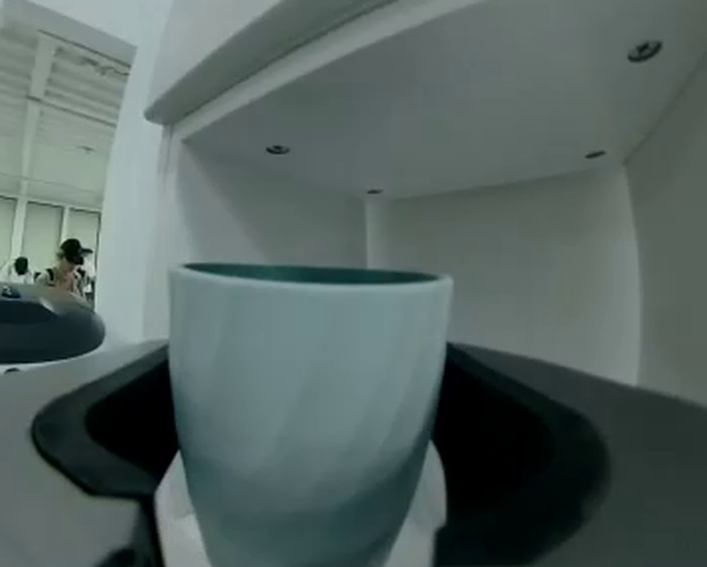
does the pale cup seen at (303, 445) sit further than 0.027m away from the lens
Yep
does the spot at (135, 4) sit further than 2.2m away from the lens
Nope
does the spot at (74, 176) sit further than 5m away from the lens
Nope
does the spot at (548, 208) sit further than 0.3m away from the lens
Nope
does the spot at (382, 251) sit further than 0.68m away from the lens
Nope
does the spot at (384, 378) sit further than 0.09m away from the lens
Nope
